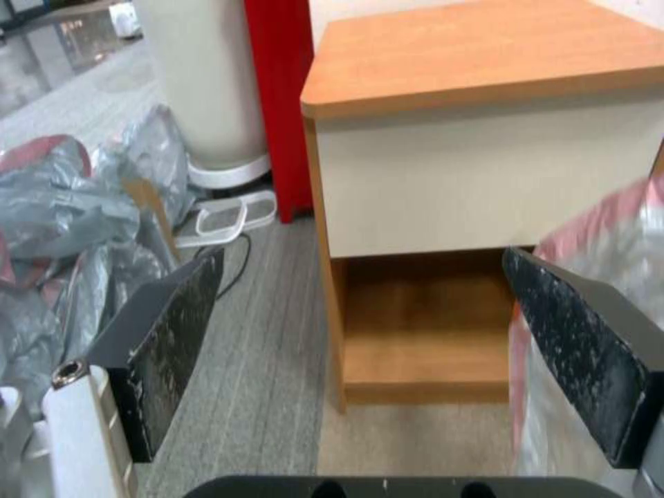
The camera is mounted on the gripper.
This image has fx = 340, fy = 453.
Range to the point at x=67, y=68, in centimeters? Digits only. 284.0
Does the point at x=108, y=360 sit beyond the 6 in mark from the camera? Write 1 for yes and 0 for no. 0
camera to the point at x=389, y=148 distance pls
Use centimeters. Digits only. 36.8
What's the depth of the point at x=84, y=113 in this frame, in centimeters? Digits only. 204.8
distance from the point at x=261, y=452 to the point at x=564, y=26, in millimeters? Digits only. 638
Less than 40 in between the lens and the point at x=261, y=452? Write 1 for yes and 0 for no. 1
